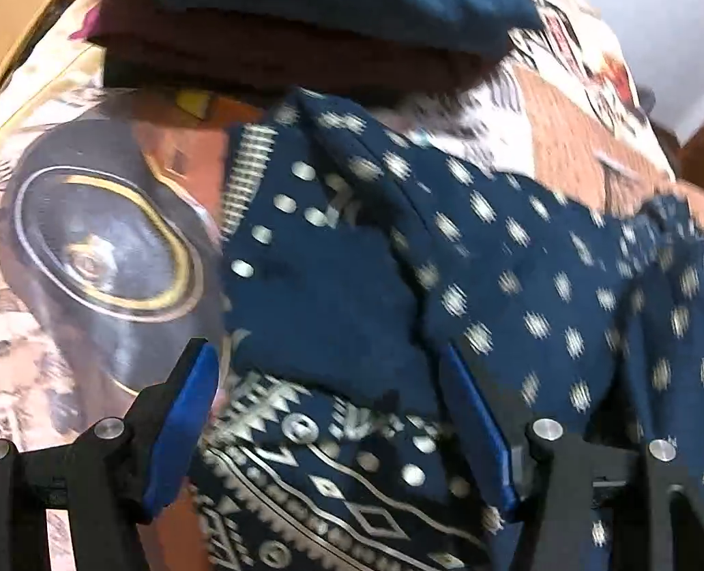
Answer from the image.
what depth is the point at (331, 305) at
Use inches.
7in.
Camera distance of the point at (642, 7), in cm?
106cm.
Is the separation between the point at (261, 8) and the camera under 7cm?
Nope.
